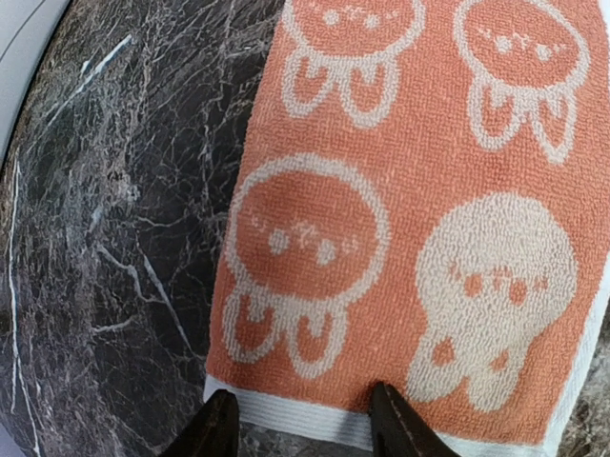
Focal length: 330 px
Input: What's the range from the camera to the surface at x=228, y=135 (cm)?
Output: 11.7
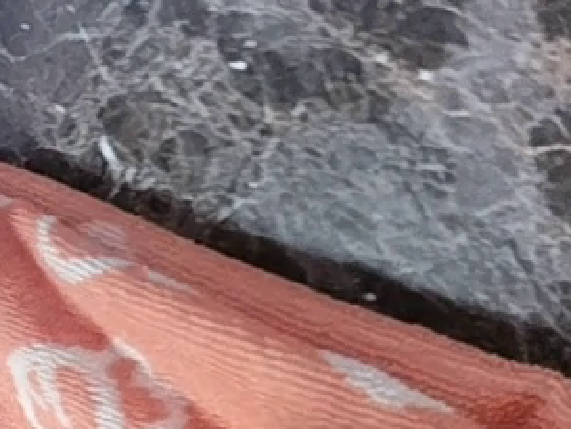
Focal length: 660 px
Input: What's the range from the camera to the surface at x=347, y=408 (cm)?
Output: 9.7
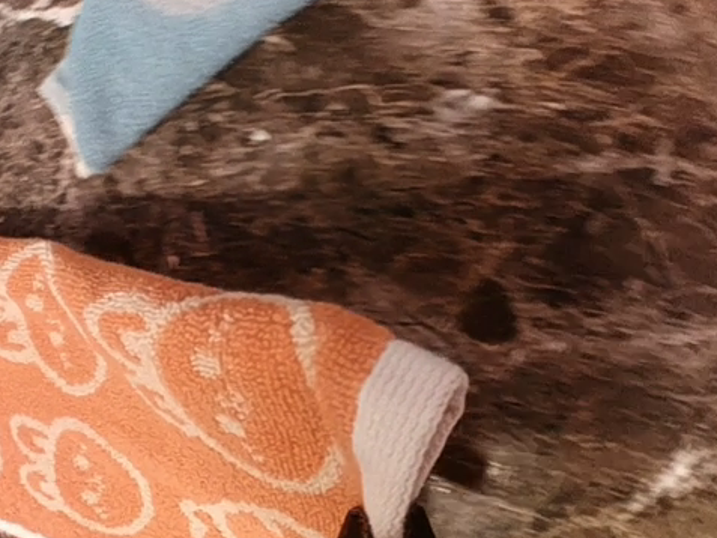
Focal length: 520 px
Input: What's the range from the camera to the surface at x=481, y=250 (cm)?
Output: 13.0
